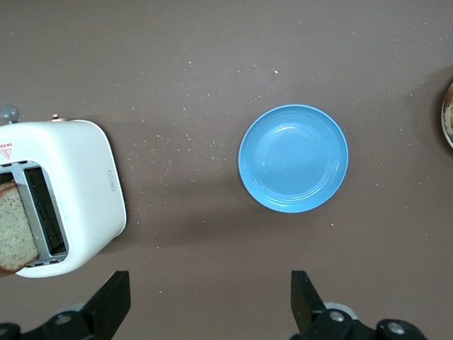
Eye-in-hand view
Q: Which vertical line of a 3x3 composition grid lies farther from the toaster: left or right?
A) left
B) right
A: B) right
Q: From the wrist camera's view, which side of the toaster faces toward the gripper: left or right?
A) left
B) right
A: B) right
